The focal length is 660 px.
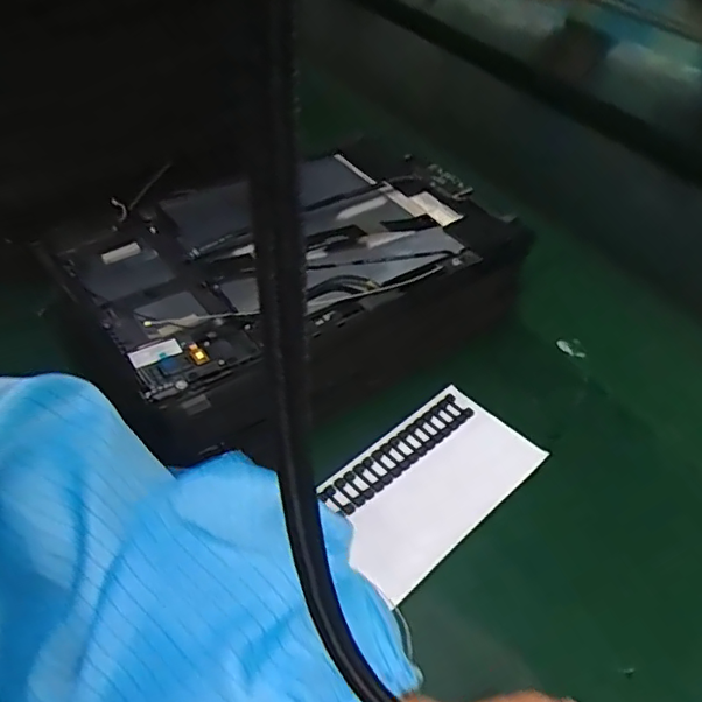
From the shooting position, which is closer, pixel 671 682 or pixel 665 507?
pixel 671 682

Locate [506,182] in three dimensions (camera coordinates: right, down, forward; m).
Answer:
(0.223, -0.241, 0.940)

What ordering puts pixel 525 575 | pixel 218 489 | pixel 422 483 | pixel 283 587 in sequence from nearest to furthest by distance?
1. pixel 283 587
2. pixel 218 489
3. pixel 525 575
4. pixel 422 483

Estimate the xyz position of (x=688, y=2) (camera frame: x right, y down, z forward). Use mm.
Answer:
(562, -579, 1091)

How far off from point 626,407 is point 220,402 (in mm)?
249

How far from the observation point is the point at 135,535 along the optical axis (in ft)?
0.746

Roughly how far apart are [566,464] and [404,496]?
9.5cm

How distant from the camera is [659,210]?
0.991m

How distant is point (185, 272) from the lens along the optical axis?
0.344m

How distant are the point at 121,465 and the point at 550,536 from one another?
210mm

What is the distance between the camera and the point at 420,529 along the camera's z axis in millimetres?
322

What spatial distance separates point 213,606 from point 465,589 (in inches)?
5.35

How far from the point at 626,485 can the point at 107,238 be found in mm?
314

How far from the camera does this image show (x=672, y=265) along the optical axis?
3.482 ft

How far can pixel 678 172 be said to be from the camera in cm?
93.5

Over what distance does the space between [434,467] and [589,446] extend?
93mm

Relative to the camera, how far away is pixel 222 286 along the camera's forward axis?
0.336 metres

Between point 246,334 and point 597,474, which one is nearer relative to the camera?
point 246,334

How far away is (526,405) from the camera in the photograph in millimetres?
388

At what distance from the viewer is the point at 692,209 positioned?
0.999 meters

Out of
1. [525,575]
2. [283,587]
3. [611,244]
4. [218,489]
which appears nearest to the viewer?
[283,587]

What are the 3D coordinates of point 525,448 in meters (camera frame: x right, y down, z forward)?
(0.098, 0.054, 0.367)

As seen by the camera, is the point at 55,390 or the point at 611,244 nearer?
the point at 55,390
